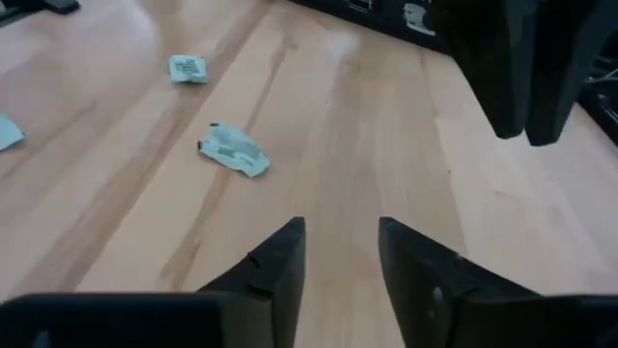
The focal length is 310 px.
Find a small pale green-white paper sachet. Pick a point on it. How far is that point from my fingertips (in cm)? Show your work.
Where the fingertips would meet: at (341, 229), depth ≈ 10.9 cm
Small pale green-white paper sachet: at (226, 145), depth ≈ 23.4 cm
Ahead = object depth − fingertip depth = 23.4 − 10.9 = 12.5 cm
Right of the fingertips ≈ -7.4 cm
Down from the fingertips ≈ -4.1 cm
Straight-line distance = √(ahead² + right² + down²) = √(12.5² + (-7.4)² + (-4.1)²) = 15.1 cm
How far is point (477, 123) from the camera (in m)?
0.381
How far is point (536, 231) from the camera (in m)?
0.274
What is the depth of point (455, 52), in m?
0.160
